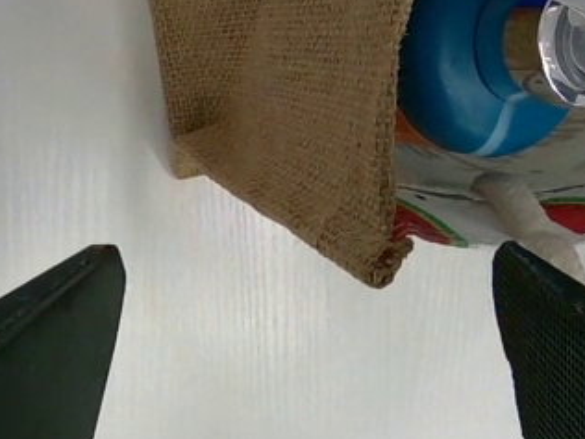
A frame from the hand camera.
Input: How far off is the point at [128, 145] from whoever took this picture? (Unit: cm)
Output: 26.9 cm or so.
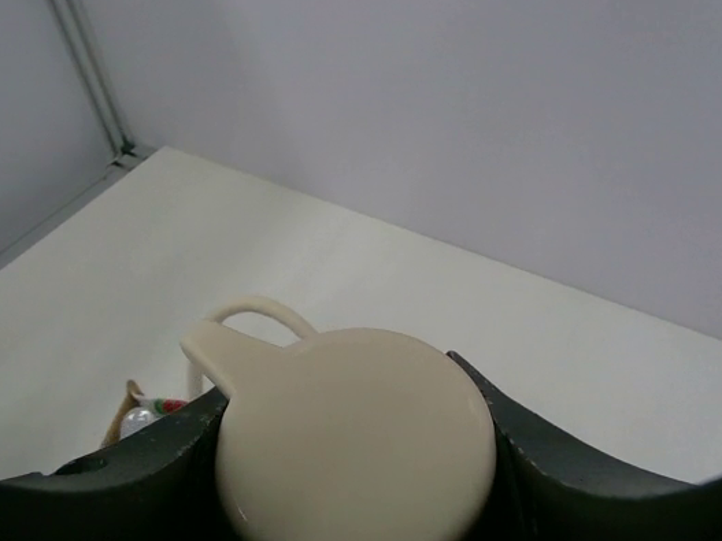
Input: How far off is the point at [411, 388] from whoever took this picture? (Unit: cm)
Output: 9.5 cm or so.
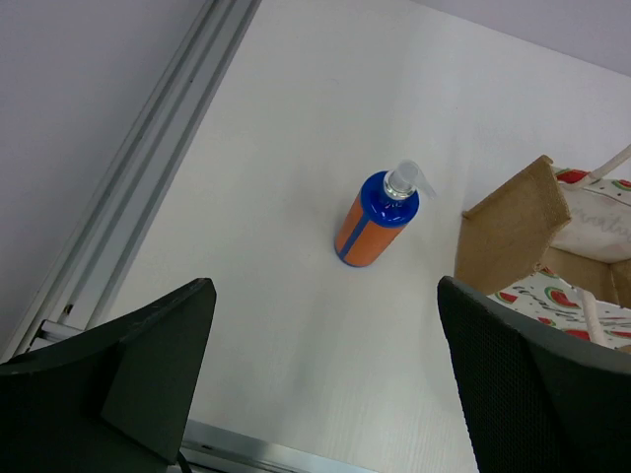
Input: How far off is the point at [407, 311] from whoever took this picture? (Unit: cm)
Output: 45.5 cm or so.
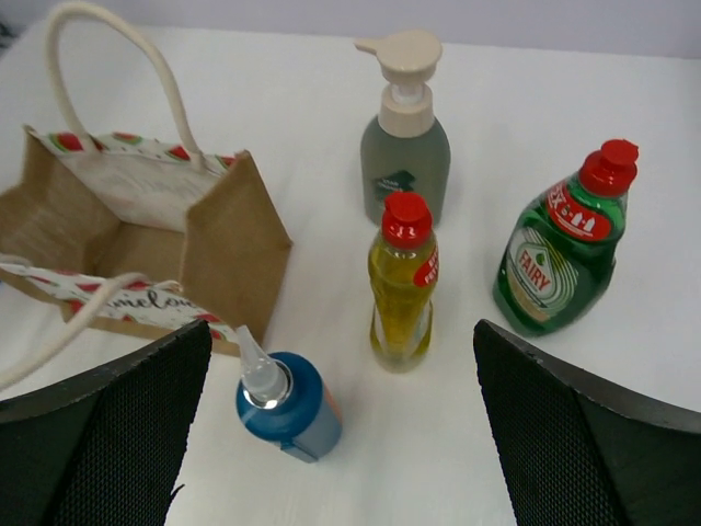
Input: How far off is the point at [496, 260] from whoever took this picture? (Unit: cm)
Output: 45.4 cm or so.
